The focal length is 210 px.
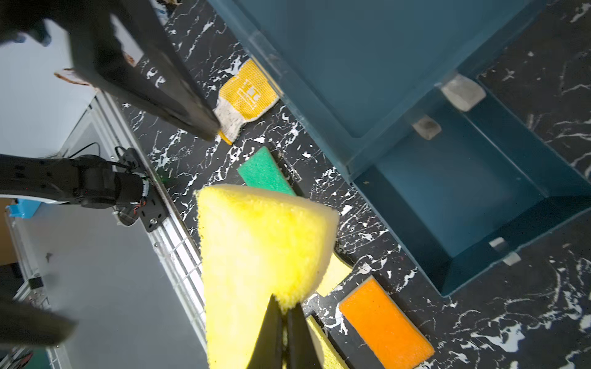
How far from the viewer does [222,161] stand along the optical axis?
42.9cm

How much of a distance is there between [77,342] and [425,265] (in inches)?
33.44

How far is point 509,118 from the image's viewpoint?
0.240 meters

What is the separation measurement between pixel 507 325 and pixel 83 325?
0.894 metres

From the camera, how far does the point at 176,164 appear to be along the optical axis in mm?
469

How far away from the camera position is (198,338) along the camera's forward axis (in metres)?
0.426

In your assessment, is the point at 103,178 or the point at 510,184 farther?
the point at 103,178

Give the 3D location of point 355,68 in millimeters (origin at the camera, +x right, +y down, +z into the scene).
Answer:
(45, -72, 135)

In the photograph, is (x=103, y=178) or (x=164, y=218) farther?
(x=164, y=218)

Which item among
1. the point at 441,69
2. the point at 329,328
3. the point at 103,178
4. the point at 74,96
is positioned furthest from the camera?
the point at 74,96

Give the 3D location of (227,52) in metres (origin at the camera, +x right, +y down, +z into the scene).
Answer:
(-0.126, -0.266, 0.438)

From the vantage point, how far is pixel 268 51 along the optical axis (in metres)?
0.156

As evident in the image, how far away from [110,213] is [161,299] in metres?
0.253

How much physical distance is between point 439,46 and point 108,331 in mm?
781

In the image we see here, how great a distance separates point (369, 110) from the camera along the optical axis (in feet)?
0.429

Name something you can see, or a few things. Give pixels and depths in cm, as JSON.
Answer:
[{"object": "sponge", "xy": [255, 249], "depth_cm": 8.1}, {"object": "drawer", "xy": [463, 192], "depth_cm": 29.2}, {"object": "glove", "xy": [246, 95], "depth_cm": 40.2}, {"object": "table", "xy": [512, 319], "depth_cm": 27.3}]

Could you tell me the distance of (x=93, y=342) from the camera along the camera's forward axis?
0.530 meters

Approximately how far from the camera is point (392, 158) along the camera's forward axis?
0.322m
